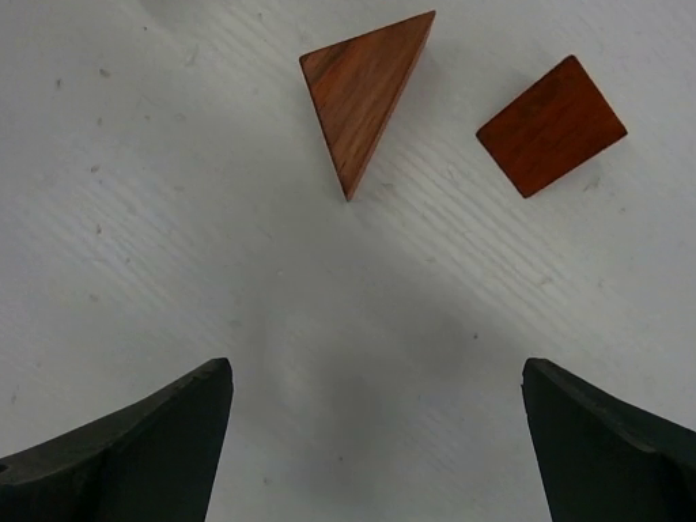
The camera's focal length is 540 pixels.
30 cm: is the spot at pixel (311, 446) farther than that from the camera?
No.
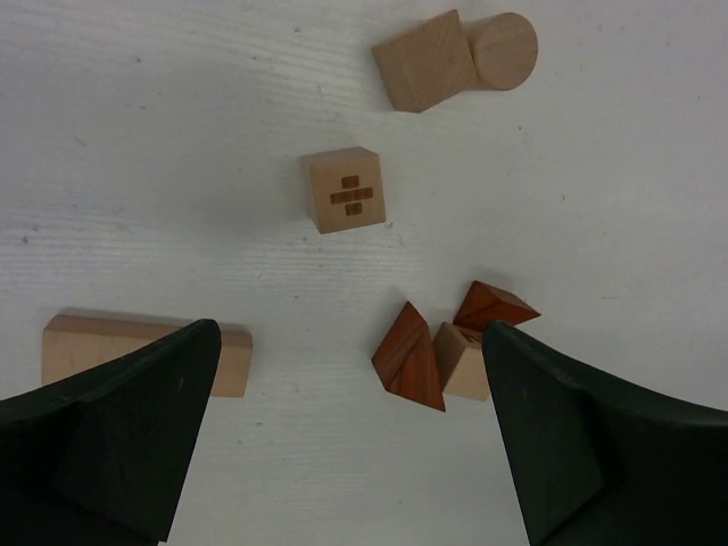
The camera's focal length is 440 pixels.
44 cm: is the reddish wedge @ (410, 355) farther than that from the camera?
No.
